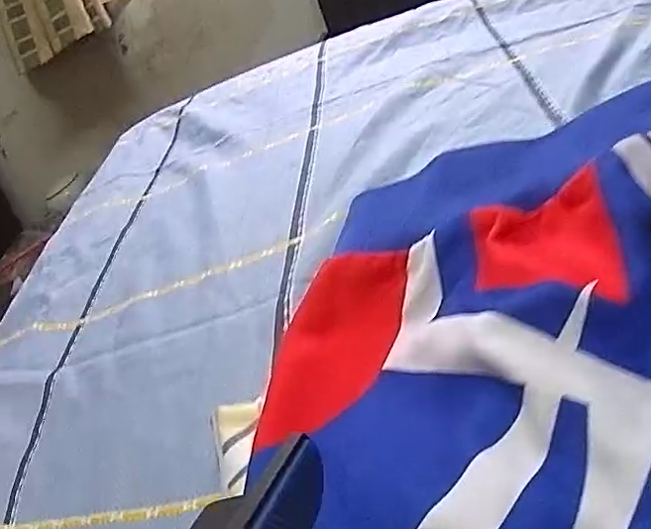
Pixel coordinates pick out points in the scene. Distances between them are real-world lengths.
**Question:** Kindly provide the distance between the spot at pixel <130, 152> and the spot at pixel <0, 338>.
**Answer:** 273 millimeters

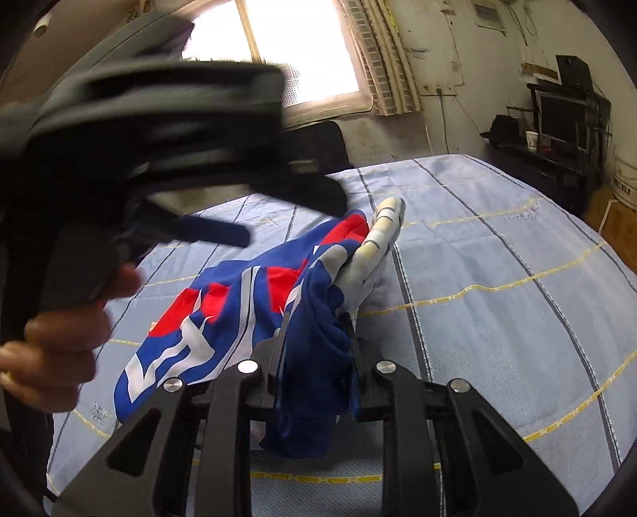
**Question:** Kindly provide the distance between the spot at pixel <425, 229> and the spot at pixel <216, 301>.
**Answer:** 289 millimeters

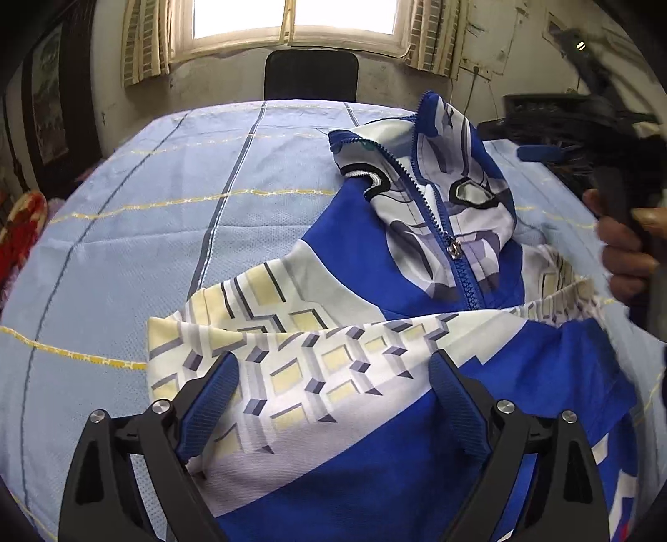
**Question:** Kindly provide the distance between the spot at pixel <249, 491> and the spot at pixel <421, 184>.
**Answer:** 278 millimeters

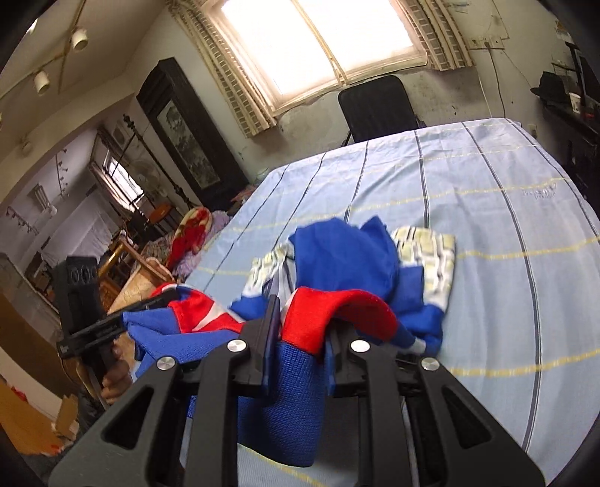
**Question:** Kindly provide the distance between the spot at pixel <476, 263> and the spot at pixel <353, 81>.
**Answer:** 1326 millimeters

